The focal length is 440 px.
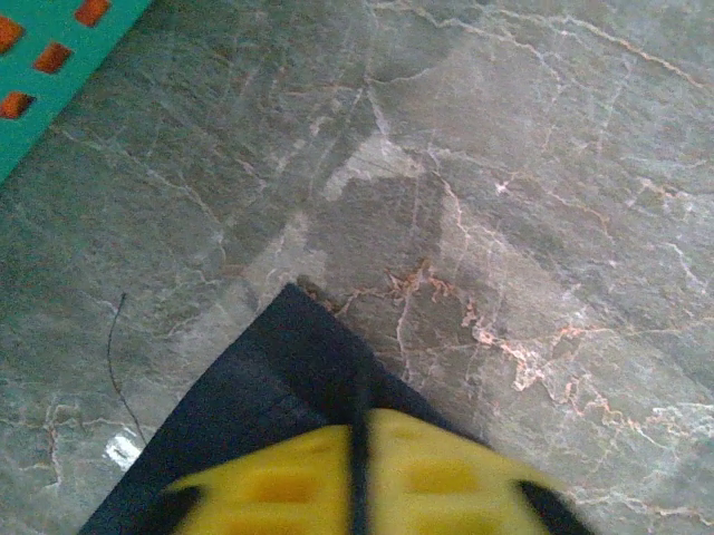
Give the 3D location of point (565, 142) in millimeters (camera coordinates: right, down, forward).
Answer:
(44, -26, 91)

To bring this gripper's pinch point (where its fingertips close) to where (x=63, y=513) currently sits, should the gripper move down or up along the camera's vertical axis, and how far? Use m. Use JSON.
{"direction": "down", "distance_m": 0.024}

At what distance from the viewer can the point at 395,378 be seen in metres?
0.097

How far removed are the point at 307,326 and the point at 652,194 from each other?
78mm

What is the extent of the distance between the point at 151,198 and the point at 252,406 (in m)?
0.051

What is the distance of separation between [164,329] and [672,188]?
0.113 meters

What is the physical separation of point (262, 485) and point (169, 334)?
0.147 ft

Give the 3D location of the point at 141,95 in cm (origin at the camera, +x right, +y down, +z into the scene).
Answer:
(-4.5, -3.7, 9.4)

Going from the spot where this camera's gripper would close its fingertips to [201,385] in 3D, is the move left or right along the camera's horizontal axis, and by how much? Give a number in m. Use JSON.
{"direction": "left", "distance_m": 0.035}

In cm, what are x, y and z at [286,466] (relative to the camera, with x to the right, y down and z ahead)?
(-1.0, 3.2, 7.0)

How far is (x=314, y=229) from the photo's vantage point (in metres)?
0.095

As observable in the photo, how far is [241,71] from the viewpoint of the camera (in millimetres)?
92

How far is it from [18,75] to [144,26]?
28 millimetres

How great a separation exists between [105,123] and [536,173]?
9.3 cm

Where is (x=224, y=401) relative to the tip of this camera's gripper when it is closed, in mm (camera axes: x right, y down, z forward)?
(-29, -5, 3)

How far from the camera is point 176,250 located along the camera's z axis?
0.097m

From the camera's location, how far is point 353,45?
0.298ft

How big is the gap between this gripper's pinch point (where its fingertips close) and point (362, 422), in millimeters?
11

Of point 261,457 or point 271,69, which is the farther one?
point 271,69

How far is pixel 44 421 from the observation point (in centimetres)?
10.2

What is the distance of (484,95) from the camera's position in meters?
0.091

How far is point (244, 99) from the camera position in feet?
0.304

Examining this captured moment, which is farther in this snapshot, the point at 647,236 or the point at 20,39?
the point at 647,236

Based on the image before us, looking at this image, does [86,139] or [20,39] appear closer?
[20,39]

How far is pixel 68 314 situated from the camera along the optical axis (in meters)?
0.099
